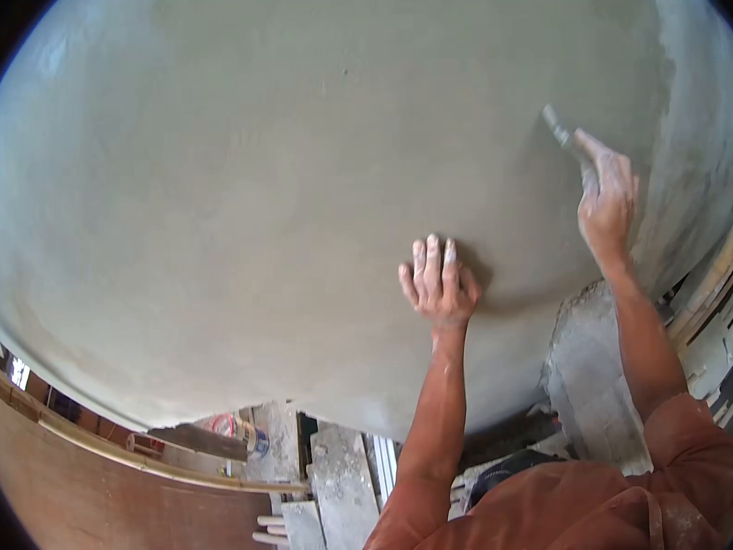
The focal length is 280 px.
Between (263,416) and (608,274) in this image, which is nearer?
(608,274)

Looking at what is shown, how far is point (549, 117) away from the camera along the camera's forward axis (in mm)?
228

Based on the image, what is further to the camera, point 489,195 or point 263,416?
point 263,416

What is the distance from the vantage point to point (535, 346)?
714mm

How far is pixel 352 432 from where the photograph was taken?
150.6cm

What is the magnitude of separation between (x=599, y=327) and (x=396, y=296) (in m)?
0.525

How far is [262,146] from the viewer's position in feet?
0.782

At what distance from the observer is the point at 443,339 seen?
415 mm

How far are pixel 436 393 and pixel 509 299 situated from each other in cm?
24.6

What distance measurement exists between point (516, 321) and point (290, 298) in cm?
49.6

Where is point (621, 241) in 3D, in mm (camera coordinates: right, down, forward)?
(292, -43, 224)

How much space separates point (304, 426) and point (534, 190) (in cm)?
184.7

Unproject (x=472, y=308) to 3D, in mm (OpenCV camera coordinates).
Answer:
(156, 49, 395)

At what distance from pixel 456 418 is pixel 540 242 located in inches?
12.28

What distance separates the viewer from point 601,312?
497mm

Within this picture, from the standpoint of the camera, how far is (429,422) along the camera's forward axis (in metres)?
0.355

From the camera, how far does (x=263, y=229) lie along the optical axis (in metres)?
0.305

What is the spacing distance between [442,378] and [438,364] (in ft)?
0.081

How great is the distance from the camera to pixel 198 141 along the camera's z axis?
0.724 ft

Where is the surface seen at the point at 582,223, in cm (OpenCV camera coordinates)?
(25.5, -6.4, 25.9)
